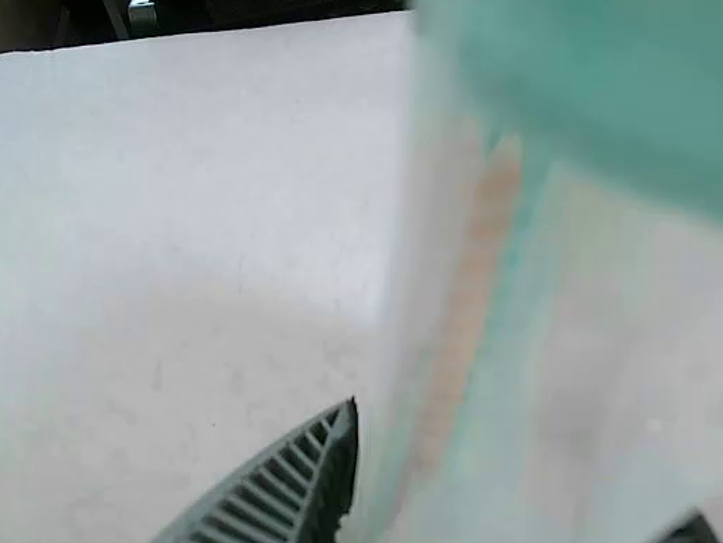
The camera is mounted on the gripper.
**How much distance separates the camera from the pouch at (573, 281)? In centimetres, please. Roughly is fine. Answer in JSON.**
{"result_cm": 21}

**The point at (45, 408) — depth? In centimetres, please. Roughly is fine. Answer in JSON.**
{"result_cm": 21}

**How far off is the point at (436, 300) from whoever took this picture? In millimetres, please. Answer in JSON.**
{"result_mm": 205}

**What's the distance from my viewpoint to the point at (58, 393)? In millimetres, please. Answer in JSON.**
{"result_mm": 210}

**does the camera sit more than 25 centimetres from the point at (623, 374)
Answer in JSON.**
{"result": false}

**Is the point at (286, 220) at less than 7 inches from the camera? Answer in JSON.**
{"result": false}

